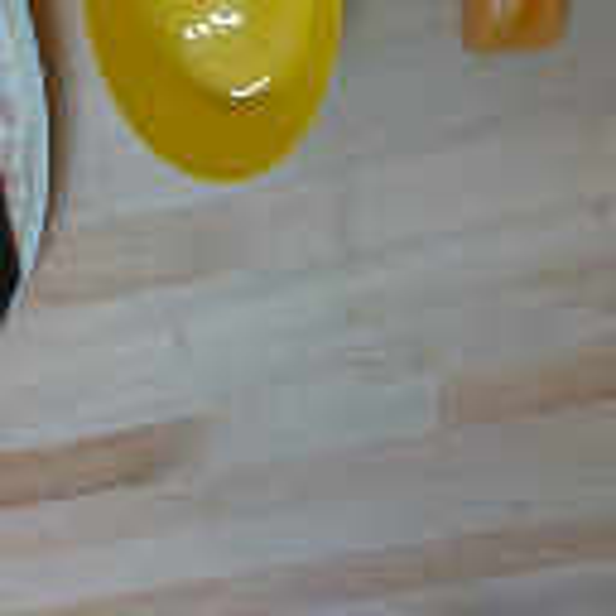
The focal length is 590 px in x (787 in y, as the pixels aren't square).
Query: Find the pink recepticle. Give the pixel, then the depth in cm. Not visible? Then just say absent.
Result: absent
